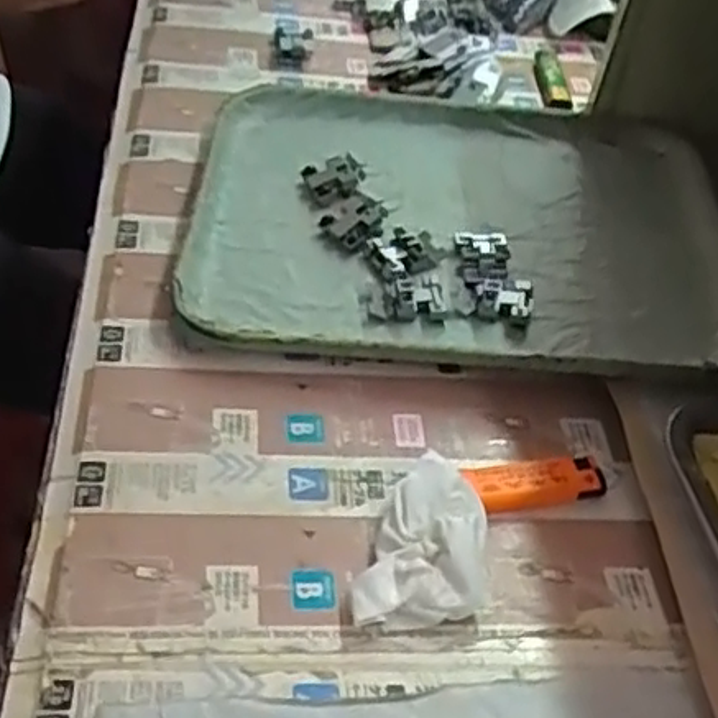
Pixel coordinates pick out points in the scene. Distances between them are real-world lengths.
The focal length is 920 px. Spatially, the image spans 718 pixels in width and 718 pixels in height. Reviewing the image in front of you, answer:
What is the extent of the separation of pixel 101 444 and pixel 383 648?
0.573ft

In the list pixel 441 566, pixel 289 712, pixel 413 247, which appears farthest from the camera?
pixel 413 247

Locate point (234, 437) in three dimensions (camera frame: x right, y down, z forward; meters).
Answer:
(-0.065, 0.041, 0.477)

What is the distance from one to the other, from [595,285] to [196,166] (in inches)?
10.74

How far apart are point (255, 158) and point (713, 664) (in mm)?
426

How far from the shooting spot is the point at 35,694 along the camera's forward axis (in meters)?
0.373

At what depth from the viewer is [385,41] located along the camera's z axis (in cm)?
76.7

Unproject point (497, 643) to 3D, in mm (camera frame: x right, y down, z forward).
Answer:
(62, 128, 414)

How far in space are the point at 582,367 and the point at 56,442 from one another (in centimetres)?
28.0

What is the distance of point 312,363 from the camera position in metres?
0.517

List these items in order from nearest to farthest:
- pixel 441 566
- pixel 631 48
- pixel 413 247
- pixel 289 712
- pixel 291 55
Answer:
pixel 289 712, pixel 441 566, pixel 413 247, pixel 631 48, pixel 291 55

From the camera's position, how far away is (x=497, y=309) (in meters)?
0.539

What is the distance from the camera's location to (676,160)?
2.139 feet

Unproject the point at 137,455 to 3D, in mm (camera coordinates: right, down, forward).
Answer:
(-111, 49, 461)

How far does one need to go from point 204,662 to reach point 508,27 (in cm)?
64.0

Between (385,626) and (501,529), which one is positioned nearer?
(385,626)

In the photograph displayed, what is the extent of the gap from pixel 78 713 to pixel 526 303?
0.326 metres

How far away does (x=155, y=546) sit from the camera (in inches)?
16.73

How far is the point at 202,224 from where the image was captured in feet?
1.876

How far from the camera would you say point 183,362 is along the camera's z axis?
508mm

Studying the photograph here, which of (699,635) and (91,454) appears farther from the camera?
(91,454)

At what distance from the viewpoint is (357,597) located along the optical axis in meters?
0.407

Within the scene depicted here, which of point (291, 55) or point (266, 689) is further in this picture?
point (291, 55)
